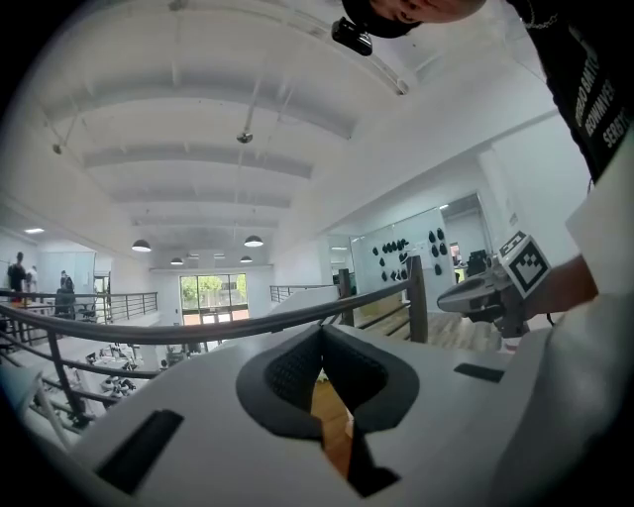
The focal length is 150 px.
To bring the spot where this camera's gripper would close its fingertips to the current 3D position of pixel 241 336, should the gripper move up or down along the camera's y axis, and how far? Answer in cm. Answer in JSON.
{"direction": "down", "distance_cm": 34.2}

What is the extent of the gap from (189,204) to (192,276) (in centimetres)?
326.4

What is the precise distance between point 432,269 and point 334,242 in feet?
9.02

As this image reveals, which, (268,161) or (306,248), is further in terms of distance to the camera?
(306,248)

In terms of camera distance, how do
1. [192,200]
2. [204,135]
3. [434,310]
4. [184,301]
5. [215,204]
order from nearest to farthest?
[204,135] < [434,310] < [192,200] < [215,204] < [184,301]

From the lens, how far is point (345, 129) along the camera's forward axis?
220.8cm

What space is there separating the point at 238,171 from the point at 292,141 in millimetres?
1192

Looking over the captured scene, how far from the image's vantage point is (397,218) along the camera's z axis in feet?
11.10

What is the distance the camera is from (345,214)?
2609 millimetres

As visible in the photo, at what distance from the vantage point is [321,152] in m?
2.89

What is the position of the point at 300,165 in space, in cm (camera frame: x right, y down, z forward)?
(-42.0, -206.4, 328.5)

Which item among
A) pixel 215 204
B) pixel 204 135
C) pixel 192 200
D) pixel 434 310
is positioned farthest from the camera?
pixel 215 204

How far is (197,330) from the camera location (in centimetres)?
50.2

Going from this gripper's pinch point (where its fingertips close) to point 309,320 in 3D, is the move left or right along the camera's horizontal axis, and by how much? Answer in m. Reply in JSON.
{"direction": "left", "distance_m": 0.056}

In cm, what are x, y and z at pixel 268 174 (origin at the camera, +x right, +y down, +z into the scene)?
(-120.7, -189.4, 333.8)

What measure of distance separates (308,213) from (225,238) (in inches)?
153.64

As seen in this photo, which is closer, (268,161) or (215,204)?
(268,161)

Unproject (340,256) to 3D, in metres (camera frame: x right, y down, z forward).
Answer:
(0.705, 0.167, 4.726)

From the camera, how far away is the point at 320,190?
10.566ft

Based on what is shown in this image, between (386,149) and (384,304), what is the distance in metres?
3.36

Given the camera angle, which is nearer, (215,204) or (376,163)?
(376,163)

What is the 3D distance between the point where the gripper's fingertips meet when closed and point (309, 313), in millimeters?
743

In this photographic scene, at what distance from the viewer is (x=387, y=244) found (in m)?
3.86

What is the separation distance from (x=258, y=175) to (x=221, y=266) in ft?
12.48

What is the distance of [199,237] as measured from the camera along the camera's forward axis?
4947 millimetres

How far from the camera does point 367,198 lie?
217.3cm

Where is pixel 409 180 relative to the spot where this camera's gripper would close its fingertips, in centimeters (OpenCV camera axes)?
(112.3, -93.5, 147.3)
